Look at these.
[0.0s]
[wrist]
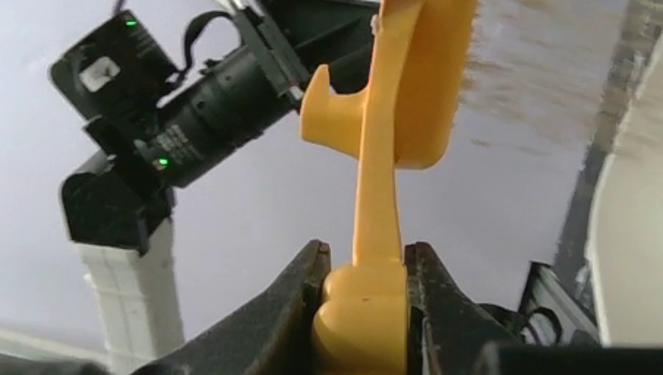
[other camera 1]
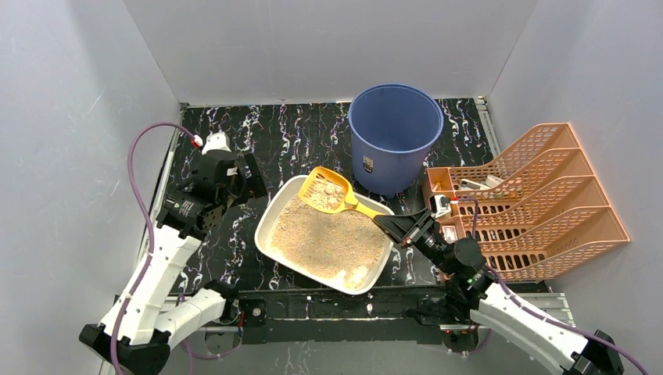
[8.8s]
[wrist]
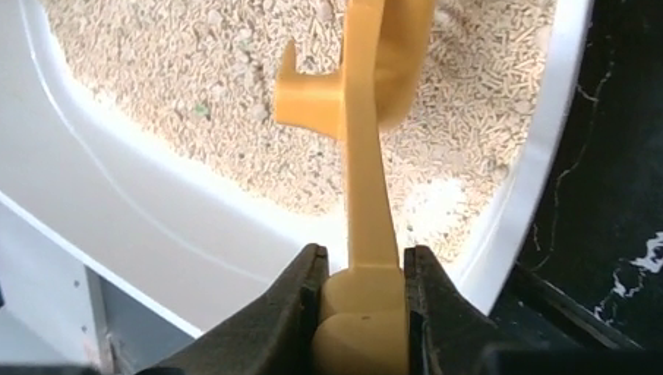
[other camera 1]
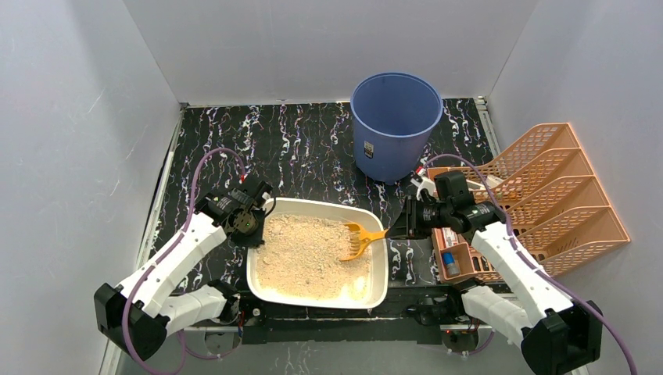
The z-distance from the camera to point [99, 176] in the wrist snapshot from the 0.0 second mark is 0.463m.
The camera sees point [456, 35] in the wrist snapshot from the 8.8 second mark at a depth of 0.266m.
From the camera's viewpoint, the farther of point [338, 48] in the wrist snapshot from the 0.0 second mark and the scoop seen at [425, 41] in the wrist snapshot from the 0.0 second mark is point [338, 48] in the wrist snapshot from the 0.0 second mark.
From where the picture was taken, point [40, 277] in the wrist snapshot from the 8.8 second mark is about 0.938m away.
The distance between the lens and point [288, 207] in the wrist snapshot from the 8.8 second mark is 0.369m.
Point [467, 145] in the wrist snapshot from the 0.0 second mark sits 0.824m from the camera.
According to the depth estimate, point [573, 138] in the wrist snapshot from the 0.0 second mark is 0.806m from the camera.
